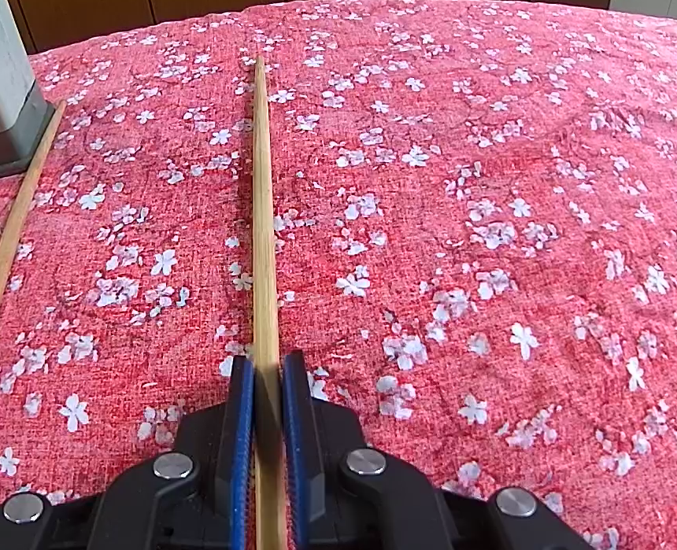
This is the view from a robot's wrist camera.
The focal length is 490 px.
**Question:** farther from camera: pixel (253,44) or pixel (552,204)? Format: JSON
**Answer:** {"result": "pixel (253,44)"}

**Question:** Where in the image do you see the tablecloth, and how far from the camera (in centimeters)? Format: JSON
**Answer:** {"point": [545, 249], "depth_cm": 16.2}

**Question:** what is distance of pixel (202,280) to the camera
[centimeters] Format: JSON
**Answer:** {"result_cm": 15.3}

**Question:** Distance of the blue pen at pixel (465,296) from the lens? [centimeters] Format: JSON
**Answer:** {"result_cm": null}

